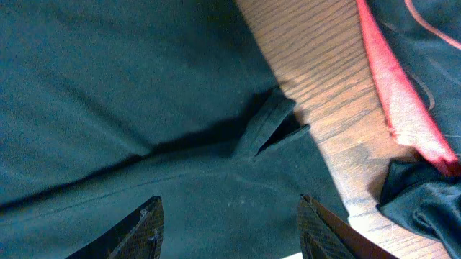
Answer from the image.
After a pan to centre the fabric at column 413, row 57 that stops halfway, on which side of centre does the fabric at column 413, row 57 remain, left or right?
right
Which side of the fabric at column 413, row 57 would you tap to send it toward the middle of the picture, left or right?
right
